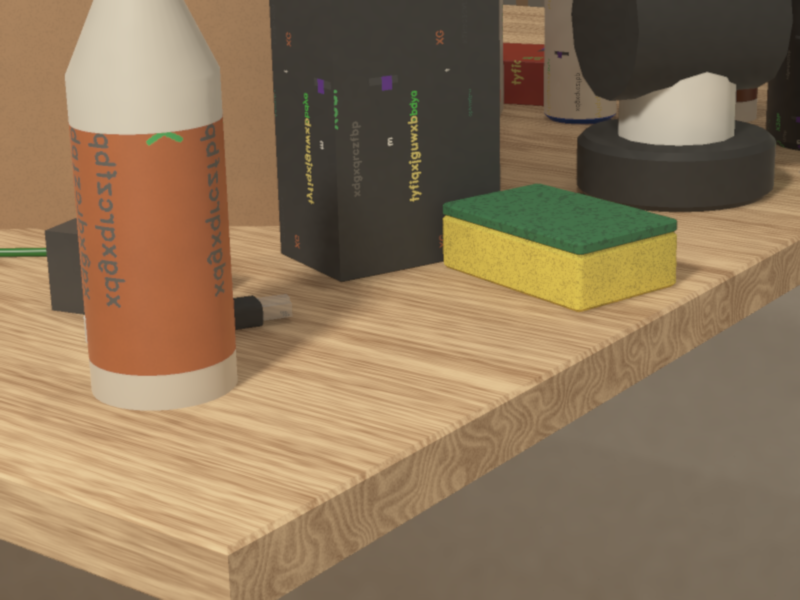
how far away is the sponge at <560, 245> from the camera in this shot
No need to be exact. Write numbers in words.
seven hundred sixty-nine millimetres
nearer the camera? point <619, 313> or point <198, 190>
point <198, 190>
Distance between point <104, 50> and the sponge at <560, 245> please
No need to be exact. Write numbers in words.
two hundred forty-seven millimetres
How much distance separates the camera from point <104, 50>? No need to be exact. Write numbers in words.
six hundred twenty-seven millimetres
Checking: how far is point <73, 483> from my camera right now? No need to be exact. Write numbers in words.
five hundred ninety-six millimetres
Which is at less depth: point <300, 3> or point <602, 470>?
point <300, 3>
